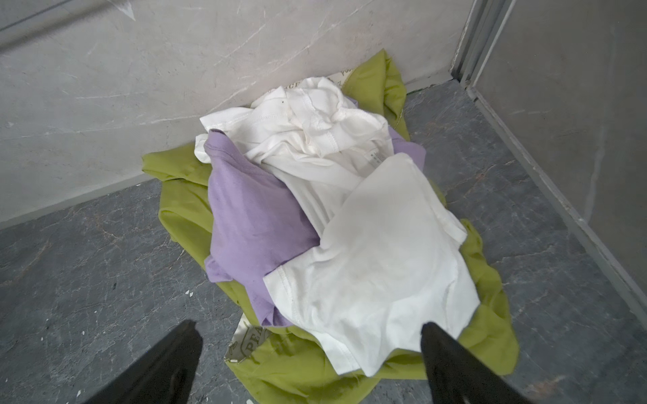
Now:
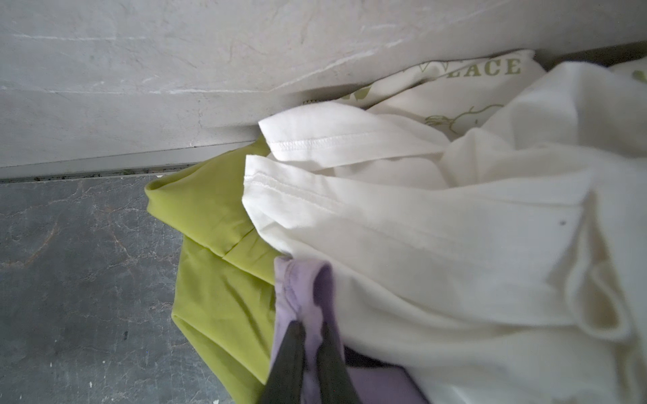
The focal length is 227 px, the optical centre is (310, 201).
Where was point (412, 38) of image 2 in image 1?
[259, 80]
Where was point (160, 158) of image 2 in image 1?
[138, 176]
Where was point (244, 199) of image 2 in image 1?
[195, 151]
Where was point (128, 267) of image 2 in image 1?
[115, 244]
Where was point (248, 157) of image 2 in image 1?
[196, 137]
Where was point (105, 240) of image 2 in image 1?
[95, 235]
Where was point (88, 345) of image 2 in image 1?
[80, 307]
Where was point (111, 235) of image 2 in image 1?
[100, 230]
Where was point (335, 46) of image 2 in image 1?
[229, 86]
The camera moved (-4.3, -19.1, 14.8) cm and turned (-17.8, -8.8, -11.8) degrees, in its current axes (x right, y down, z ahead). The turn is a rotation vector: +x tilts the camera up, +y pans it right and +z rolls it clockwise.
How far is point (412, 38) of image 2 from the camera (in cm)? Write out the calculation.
Match in image 1: (259, 80)
Lens distortion: small, but non-square pixels can throw off triangulation
Depth by eye ≈ 13.5 cm
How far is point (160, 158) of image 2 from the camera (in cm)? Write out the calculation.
Match in image 1: (138, 176)
Lens distortion: small
Without the rotation = (138, 176) rotated by (17.8, 8.8, 11.8) degrees = (189, 73)
Shift in y = 73 - 158 = -85 px
Pixels from centre = 73 - 201 = -128 px
Depth = (focal length * move down - pixels from centre * move ahead) / shift = (227 * (-19.1) - (-128) * 14.8) / (-85) = (-4335.7 - (-1894.4)) / (-85) = -2441.3 / (-85) = 28.7 cm
